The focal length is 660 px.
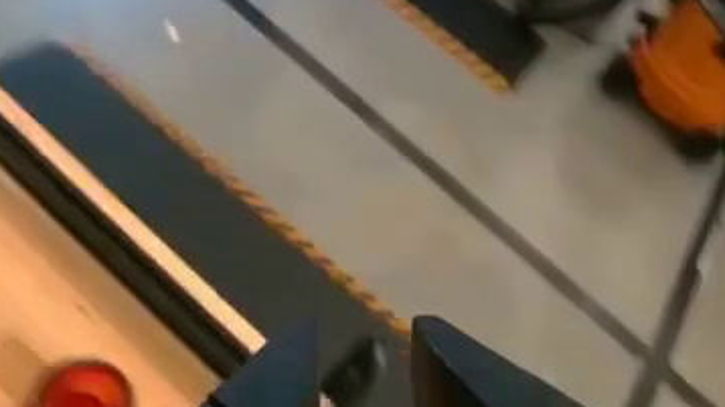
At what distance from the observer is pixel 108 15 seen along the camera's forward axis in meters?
1.753

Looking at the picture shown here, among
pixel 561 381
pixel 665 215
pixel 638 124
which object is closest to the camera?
pixel 561 381

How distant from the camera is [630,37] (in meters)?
2.895

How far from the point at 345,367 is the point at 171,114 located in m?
1.367

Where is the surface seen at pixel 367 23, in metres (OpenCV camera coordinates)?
(0.012, -0.604, 2.240)

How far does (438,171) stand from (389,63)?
42.6cm

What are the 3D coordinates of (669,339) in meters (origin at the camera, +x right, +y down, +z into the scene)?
(0.894, 0.400, 1.978)

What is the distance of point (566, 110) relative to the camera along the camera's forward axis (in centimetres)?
245.8

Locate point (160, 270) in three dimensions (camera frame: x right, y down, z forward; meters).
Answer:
(-0.133, 0.044, 0.423)

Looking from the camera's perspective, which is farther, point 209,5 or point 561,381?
point 209,5

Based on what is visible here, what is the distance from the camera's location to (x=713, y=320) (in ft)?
6.953

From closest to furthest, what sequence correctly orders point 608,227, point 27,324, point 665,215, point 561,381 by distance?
1. point 27,324
2. point 561,381
3. point 608,227
4. point 665,215

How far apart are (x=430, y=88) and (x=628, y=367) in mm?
1029

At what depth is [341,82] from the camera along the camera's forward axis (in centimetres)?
200.6

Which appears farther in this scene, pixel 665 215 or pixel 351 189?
pixel 665 215

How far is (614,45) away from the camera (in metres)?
2.911

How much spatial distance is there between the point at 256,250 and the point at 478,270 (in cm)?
63.8

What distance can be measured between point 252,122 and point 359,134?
0.325 metres

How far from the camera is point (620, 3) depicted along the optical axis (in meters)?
2.615

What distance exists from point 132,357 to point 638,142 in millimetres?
2461

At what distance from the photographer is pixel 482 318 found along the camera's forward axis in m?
1.709

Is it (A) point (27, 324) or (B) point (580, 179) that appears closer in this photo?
(A) point (27, 324)

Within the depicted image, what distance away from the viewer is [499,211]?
77.81 inches
